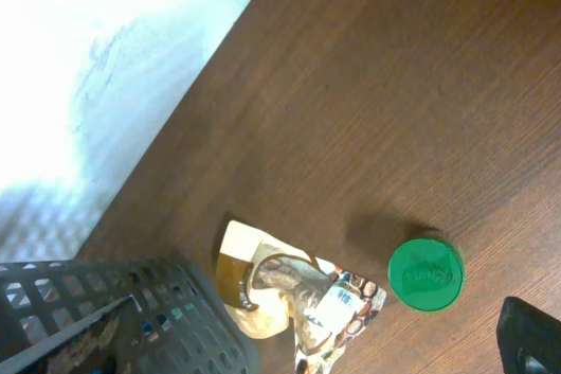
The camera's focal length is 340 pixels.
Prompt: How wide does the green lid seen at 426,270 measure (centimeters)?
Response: roughly 6.5 centimeters

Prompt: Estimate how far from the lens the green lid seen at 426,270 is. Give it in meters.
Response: roughly 0.305 meters

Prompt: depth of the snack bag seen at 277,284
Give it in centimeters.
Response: roughly 41.6 centimeters

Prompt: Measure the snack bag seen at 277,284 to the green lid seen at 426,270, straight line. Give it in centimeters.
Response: roughly 18.9 centimeters

